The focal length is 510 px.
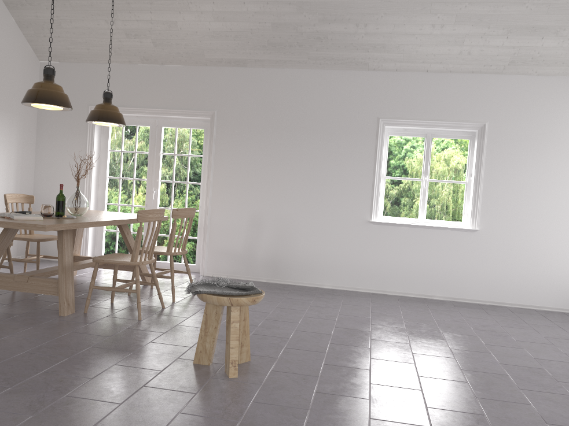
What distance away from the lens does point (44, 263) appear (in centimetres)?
653

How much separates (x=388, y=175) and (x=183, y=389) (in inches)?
166

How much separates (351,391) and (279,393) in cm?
43

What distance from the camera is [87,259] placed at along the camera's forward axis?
568 centimetres

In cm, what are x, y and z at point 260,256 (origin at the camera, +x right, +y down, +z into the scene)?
(-30, 54, 638)

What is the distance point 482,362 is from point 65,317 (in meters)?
3.19

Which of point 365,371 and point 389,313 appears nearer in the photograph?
point 365,371

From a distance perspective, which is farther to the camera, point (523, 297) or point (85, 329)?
point (523, 297)

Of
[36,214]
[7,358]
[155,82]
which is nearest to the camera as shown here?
[7,358]

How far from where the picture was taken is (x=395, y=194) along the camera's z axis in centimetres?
629

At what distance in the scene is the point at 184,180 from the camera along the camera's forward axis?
6.75 meters

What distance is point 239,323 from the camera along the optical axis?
3231 millimetres

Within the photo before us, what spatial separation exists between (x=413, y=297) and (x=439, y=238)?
0.76 meters

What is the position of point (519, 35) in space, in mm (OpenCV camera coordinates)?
(2465, -1864, 5409)

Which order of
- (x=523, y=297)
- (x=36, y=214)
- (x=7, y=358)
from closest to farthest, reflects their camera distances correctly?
1. (x=7, y=358)
2. (x=36, y=214)
3. (x=523, y=297)

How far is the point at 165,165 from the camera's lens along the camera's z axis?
22.3ft

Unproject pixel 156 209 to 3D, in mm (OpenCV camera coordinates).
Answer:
(-1069, -29, 4283)

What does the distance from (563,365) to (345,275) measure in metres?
2.81

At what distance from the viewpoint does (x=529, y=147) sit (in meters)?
5.83

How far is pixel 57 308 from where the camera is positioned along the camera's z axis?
431 centimetres

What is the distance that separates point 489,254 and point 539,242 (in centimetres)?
55

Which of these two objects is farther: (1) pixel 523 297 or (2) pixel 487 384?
(1) pixel 523 297

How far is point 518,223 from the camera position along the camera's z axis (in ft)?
19.2
